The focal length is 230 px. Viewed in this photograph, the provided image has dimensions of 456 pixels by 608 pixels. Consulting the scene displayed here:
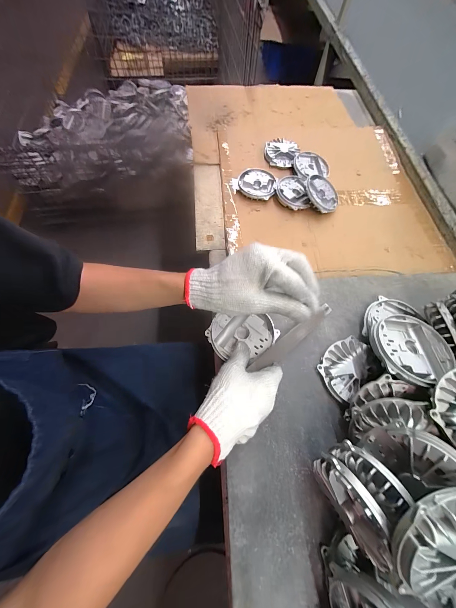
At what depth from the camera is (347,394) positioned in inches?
14.05

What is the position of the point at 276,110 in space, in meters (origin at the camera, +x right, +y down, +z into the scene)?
(0.172, -0.692, 0.812)

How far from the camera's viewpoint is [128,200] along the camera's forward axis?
1356 millimetres

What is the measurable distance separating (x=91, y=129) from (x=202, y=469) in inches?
66.60

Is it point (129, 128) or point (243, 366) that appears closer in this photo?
point (243, 366)

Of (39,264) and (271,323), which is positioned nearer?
(39,264)

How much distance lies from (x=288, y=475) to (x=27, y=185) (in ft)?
5.454

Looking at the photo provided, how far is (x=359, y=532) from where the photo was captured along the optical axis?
0.245 metres

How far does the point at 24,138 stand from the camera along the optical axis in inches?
49.73

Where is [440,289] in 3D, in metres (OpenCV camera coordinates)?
(0.431, -0.029, 0.460)

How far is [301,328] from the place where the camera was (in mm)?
397

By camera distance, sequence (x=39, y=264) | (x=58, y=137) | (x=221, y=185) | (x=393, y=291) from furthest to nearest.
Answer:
1. (x=58, y=137)
2. (x=221, y=185)
3. (x=393, y=291)
4. (x=39, y=264)

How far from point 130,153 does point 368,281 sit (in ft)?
4.349

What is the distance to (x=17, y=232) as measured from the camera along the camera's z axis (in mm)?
251

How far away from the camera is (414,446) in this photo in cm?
24.2

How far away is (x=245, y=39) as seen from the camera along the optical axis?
3.330 ft

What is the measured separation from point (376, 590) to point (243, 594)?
0.155 metres

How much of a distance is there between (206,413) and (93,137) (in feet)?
5.183

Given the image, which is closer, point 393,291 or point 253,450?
point 253,450

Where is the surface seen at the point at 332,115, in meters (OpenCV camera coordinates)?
(0.369, -0.665, 0.802)

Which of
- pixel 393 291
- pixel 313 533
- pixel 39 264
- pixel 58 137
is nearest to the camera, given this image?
pixel 39 264

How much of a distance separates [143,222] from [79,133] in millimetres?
520

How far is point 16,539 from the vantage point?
22.6 centimetres
